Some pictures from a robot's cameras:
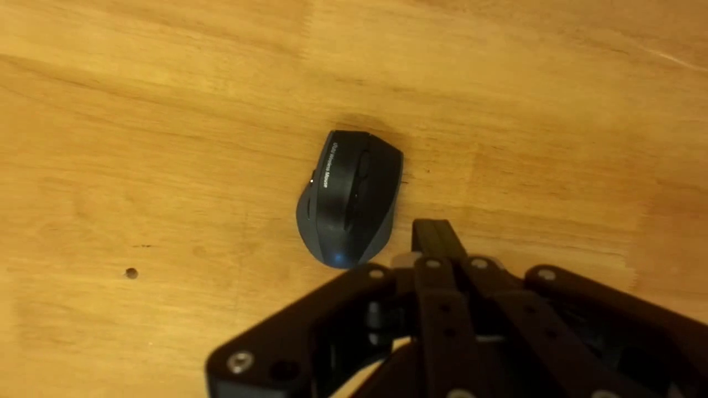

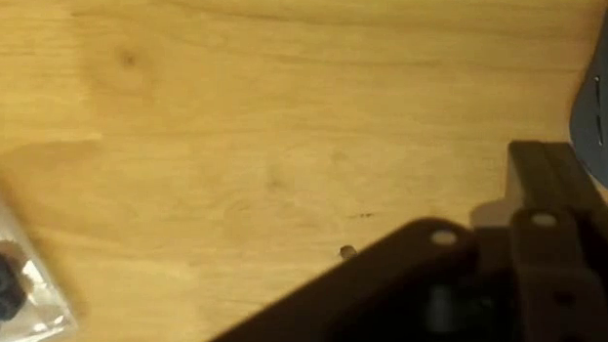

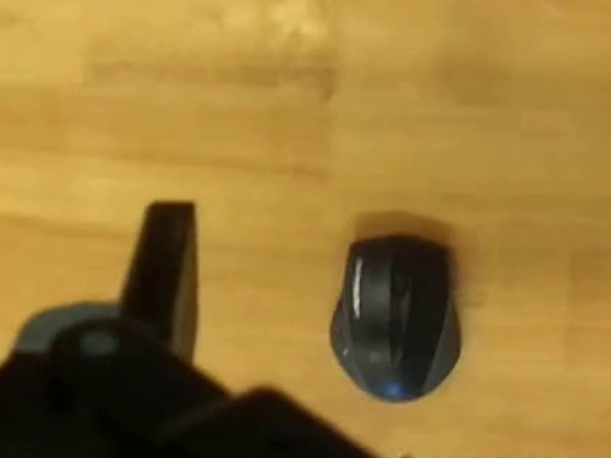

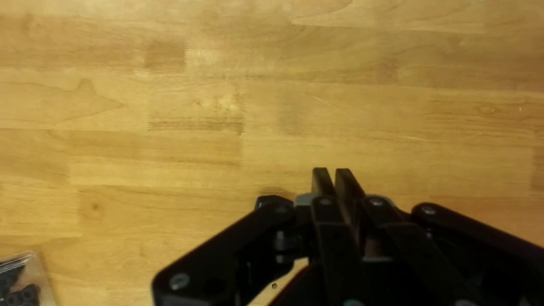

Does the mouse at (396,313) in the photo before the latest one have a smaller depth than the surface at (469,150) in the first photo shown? No.
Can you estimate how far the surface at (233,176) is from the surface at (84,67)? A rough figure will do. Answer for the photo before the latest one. 4in.
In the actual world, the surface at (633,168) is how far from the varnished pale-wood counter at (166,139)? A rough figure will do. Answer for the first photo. 13in.
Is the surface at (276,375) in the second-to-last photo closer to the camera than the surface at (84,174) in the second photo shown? No.
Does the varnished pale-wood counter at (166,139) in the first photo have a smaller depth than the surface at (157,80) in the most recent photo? Yes.
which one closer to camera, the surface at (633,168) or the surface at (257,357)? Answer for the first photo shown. The surface at (257,357).
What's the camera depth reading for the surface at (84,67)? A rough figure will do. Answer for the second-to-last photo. 21in.
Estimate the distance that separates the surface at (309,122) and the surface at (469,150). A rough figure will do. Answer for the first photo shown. 4in.
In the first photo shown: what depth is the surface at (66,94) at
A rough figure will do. 10in.
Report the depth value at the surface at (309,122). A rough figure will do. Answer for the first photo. 11in.
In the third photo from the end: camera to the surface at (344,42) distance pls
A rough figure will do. 13in.
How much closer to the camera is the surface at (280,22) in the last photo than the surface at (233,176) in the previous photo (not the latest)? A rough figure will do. 5in.
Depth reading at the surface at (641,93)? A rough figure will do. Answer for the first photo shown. 11in.
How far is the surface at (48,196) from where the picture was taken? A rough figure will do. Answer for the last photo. 18in.
